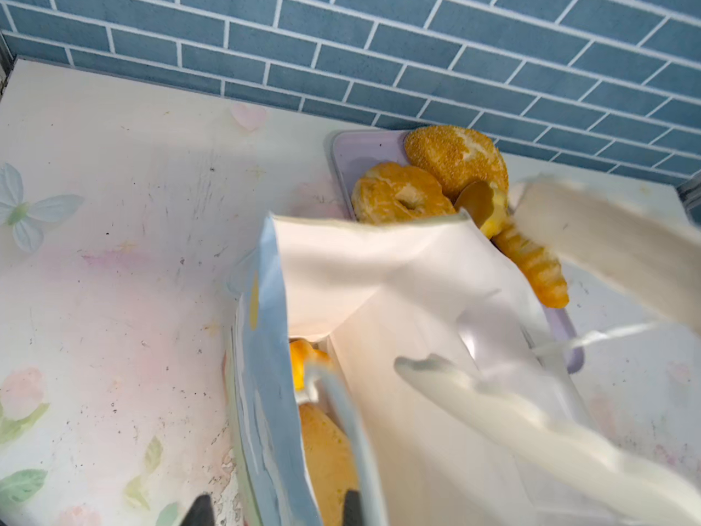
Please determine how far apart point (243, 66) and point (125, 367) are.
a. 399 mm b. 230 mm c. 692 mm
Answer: a.
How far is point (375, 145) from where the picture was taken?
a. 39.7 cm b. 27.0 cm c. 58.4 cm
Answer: c.
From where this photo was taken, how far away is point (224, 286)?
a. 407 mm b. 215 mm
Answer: a.
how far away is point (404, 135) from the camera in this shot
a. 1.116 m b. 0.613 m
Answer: b.
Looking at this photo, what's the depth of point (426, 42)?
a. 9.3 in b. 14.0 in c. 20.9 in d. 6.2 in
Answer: c.
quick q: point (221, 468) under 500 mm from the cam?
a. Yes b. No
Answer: a.
